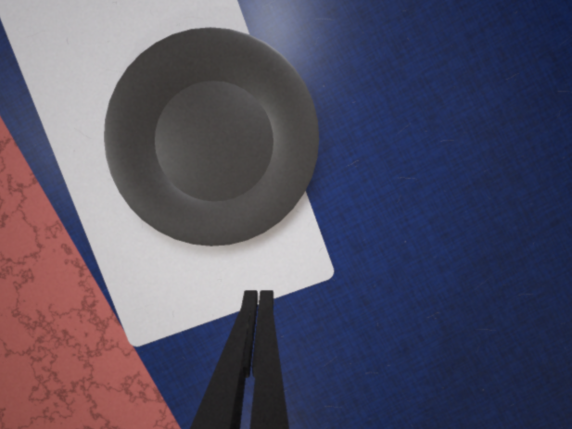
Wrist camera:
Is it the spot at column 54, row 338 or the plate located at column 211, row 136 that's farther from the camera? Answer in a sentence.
It's the spot at column 54, row 338.

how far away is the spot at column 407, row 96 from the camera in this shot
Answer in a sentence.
The spot at column 407, row 96 sits about 10.6 inches away.

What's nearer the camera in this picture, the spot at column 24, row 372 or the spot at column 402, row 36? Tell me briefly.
Closer: the spot at column 402, row 36

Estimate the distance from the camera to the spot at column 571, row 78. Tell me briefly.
About 10.7 inches.

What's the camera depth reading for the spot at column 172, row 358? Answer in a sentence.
Its depth is about 10.8 inches.

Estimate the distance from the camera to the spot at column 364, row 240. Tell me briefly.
About 10.8 inches from the camera.

